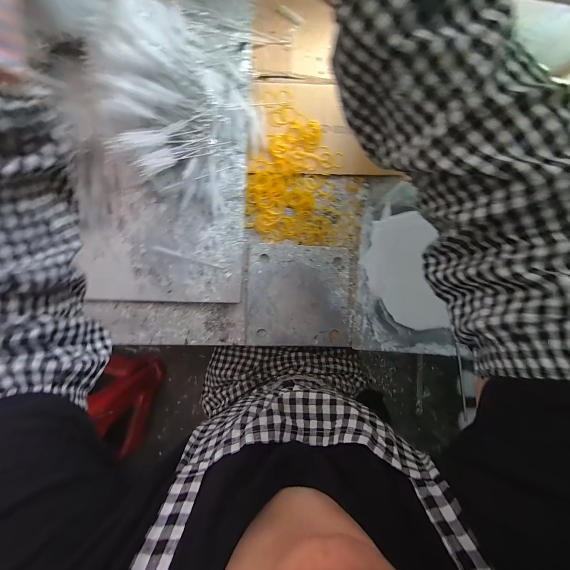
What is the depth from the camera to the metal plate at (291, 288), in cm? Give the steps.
Edges: (246, 294), (349, 294)
Real span across the view ≈ 19.8 cm
Span in the image = 349 - 246 = 103 px
Focal length ≈ 250 px
Distance from the camera = focal length * real span / span in the image = 250 * 19.8 / 103 = 48.1 cm
